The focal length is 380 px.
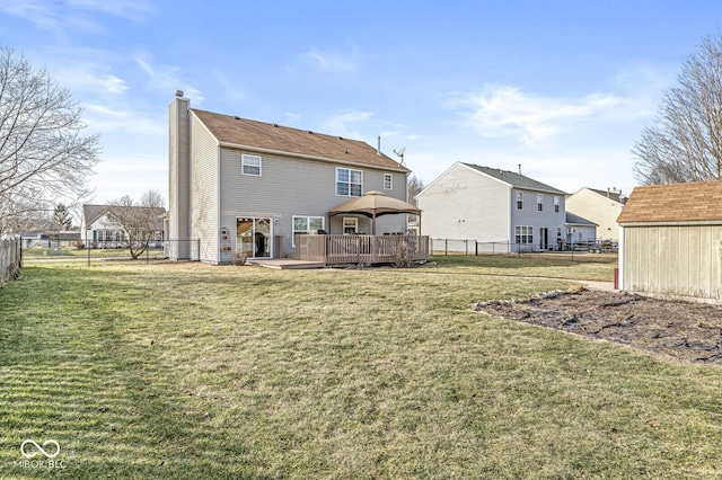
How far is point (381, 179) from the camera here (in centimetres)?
2144

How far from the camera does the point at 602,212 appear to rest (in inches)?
1709

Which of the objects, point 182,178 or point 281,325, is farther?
point 182,178

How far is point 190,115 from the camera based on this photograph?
61.1ft

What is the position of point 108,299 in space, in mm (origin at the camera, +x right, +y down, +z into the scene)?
(-5198, 1221, 7918)

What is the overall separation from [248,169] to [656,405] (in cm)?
1611

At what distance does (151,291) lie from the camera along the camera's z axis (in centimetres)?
883

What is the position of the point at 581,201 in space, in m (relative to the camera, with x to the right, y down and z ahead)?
(26.27, -4.64, 45.75)

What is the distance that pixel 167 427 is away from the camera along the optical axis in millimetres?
3217

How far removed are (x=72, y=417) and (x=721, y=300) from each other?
1128 centimetres

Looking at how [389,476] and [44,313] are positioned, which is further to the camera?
[44,313]

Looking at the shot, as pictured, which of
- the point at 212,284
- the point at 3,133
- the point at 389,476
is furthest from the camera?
the point at 3,133

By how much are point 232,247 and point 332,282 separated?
25.4ft

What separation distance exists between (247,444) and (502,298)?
22.6 feet

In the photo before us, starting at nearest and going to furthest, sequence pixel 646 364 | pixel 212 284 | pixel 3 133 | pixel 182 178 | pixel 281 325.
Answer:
pixel 646 364
pixel 281 325
pixel 212 284
pixel 3 133
pixel 182 178

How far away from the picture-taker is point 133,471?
2.64 meters

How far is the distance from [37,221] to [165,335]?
47.6 ft

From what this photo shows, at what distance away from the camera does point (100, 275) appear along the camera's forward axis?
11484mm

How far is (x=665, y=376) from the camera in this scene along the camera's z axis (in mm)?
4234

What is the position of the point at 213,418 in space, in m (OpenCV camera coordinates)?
(-1.30, 1.58, 3.40)

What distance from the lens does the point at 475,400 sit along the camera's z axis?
375cm

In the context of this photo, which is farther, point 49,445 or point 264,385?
point 264,385

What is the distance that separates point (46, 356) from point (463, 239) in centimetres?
3003
